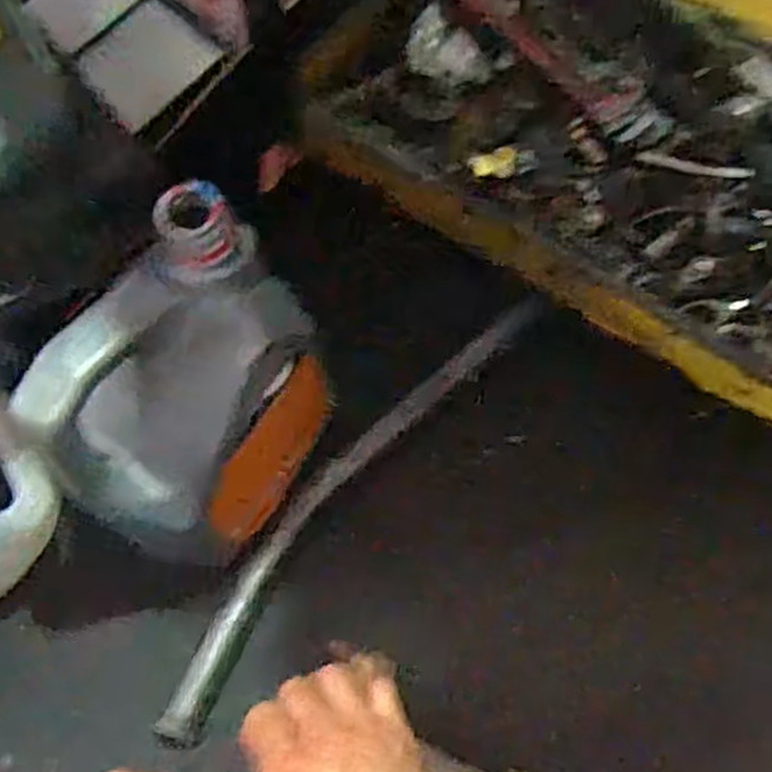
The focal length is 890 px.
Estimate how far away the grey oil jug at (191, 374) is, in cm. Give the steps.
Edge pixels: (259, 245), (64, 496)
True size ≈ 21.1 cm
Apparent size = √((259 − 64)² + (496 − 245)²) = 318 px
Distance = focal length × true size ÷ apparent size = 890 × 21.1 ÷ 318 = 59.1 cm
